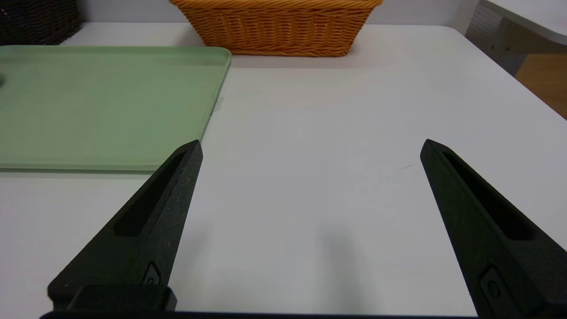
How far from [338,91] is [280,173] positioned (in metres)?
0.166

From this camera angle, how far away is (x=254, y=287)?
185mm

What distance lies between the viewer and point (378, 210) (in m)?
0.232

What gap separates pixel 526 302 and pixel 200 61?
449mm

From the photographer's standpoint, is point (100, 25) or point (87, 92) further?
point (100, 25)

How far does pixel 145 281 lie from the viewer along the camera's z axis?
0.069 metres

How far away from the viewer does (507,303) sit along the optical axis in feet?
0.220

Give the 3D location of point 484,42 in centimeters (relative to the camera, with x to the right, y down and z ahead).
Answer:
(56.0, -33.5, 80.4)

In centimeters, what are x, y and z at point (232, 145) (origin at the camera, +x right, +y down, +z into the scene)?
(-5.3, -1.5, 29.0)

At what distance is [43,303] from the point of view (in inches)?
6.94

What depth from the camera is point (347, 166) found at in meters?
0.268

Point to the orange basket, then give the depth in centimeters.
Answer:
(274, 26), 40.7 centimeters

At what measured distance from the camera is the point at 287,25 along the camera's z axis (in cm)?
40.4

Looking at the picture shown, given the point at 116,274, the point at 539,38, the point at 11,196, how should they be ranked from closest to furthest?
the point at 116,274
the point at 11,196
the point at 539,38

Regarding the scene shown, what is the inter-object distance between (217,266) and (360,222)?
0.111m

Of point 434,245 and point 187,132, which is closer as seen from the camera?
point 434,245

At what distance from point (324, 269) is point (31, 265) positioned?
20.0 centimetres

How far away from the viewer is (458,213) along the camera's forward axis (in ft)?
0.294
